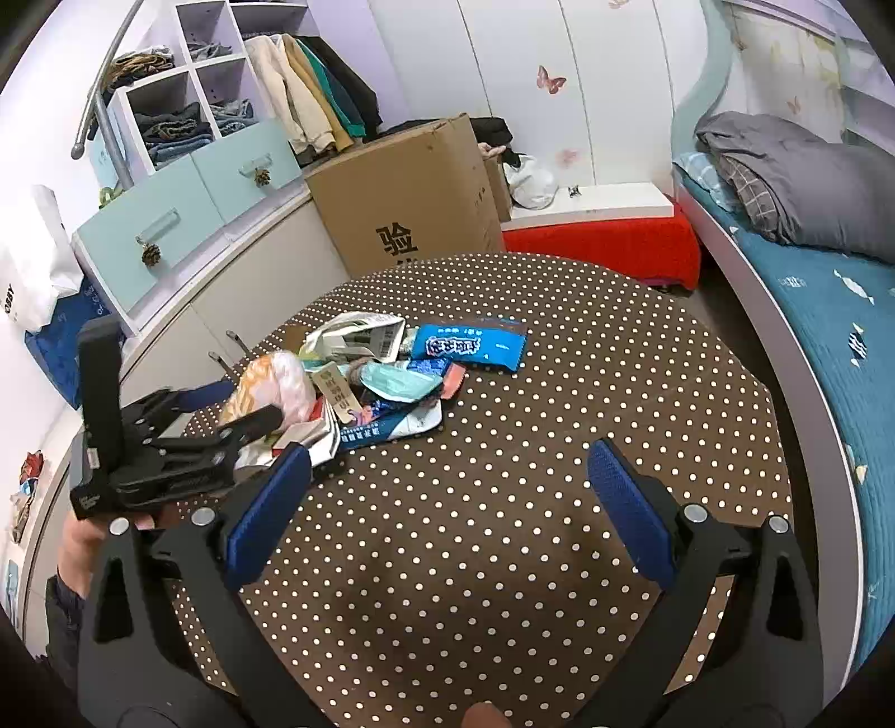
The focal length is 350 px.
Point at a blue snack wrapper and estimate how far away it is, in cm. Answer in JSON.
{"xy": [480, 345], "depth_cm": 25.9}
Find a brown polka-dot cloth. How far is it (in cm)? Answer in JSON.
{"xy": [452, 567], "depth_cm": 15.8}
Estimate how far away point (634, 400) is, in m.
0.200
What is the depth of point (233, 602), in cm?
4.2
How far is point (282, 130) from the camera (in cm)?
87.7
